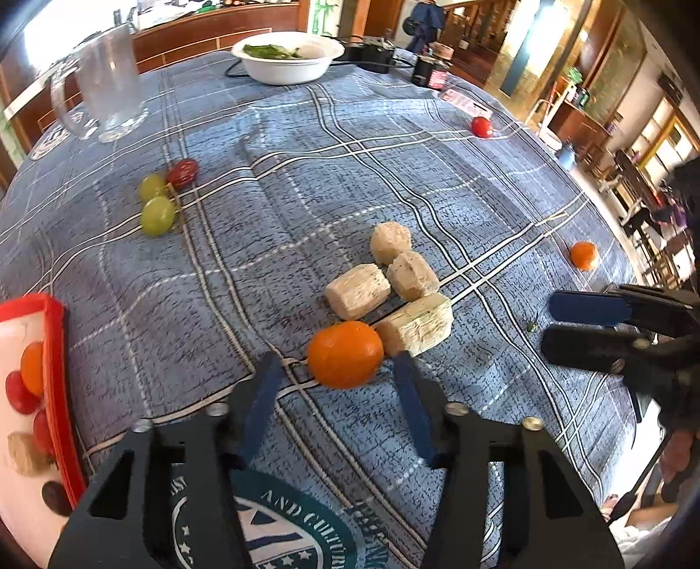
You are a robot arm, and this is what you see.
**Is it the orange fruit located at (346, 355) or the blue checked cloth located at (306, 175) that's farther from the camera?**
blue checked cloth

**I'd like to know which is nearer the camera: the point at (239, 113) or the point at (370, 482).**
point at (370, 482)

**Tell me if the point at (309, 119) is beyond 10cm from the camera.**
yes

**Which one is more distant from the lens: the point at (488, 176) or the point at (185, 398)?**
point at (488, 176)

